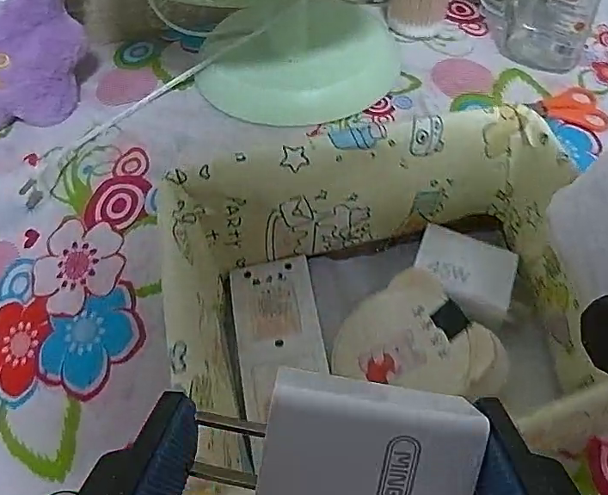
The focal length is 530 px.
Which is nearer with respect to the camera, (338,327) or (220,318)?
(220,318)

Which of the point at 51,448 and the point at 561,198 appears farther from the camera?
the point at 51,448

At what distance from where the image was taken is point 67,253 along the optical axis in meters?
0.334

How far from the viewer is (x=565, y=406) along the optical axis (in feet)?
0.548

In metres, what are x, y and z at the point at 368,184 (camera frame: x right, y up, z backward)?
(0.033, 0.032, -0.265)

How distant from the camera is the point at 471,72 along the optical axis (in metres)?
0.425

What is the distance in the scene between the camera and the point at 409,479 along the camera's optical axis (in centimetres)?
9.5

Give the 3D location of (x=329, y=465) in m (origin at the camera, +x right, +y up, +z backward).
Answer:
(0.005, -0.042, -0.095)

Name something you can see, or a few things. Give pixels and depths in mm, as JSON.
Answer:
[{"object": "flat white carton", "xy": [279, 324], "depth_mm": 268}, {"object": "white charger", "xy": [369, 479], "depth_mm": 95}, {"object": "round cream-coloured pouch", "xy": [412, 345], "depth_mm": 245}, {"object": "small white adapter", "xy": [468, 272], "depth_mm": 272}, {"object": "yellow fabric box", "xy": [365, 173], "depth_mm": 259}]

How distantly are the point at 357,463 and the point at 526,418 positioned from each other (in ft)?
0.326

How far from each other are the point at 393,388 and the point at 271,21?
345 mm

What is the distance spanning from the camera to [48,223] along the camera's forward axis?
0.350 meters

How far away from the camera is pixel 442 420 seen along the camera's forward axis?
97 mm

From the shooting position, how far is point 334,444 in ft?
0.313

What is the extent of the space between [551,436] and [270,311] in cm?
15.2

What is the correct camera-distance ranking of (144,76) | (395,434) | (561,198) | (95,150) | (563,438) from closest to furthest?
1. (395,434)
2. (561,198)
3. (563,438)
4. (95,150)
5. (144,76)

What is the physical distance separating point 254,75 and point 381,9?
0.577 ft

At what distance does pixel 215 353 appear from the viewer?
0.222 metres
